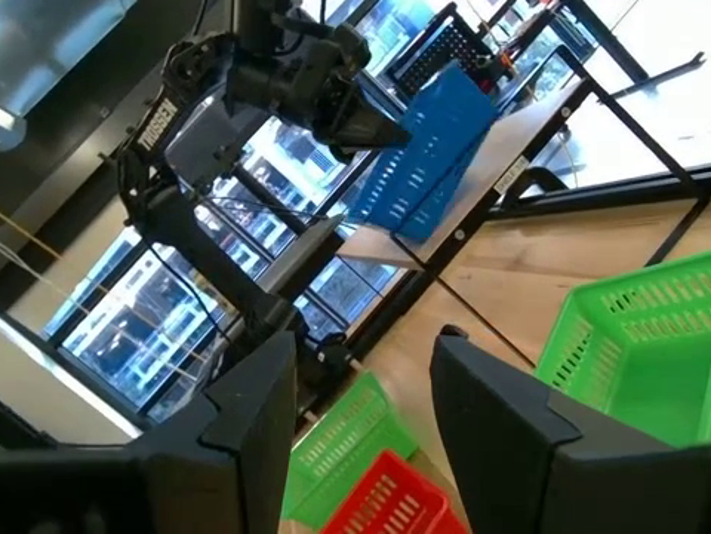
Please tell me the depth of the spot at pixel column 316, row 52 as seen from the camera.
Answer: The depth of the spot at pixel column 316, row 52 is 0.479m.
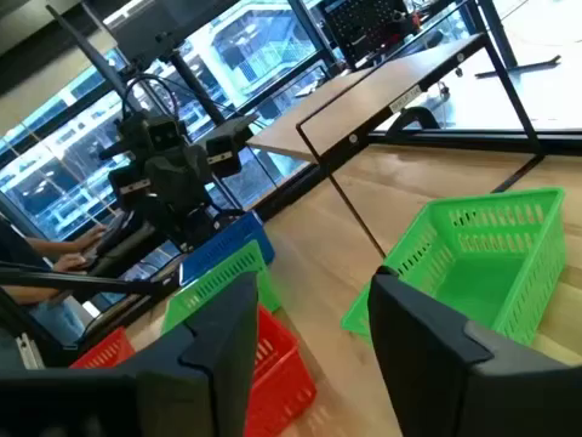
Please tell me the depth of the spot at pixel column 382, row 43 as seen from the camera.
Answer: The depth of the spot at pixel column 382, row 43 is 2.571m.
